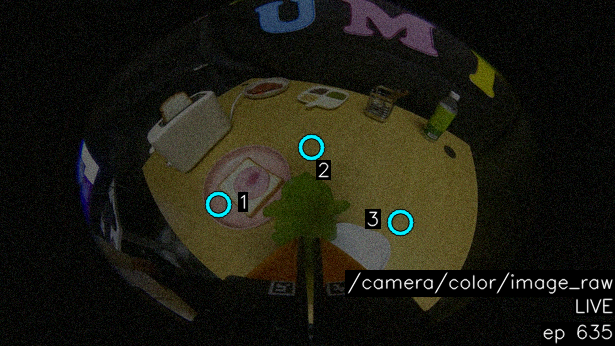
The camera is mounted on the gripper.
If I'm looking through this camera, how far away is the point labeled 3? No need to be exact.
11 in.
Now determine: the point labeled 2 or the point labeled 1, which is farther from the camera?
The point labeled 2.
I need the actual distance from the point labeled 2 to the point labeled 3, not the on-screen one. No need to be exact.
11 in.
